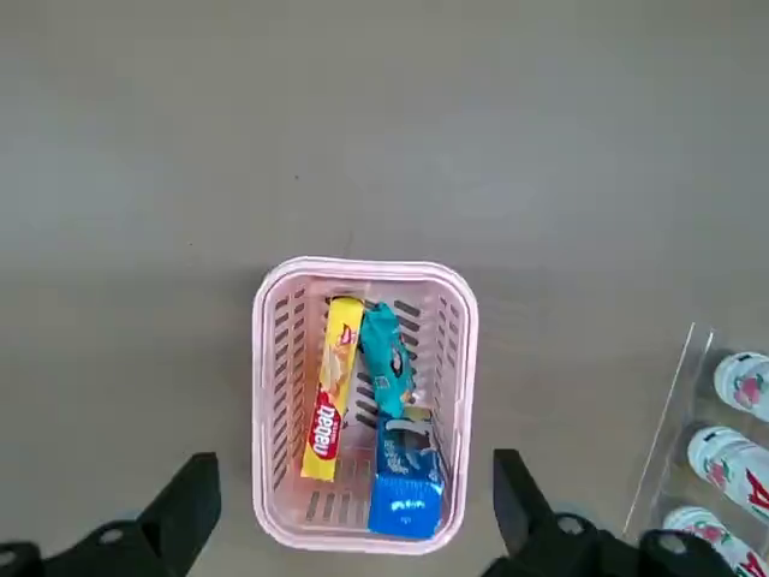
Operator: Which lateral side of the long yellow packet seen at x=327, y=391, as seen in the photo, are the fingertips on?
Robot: right
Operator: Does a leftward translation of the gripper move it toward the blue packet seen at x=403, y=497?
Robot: Nope.
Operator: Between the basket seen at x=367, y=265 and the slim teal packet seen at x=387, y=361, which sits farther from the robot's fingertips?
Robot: slim teal packet
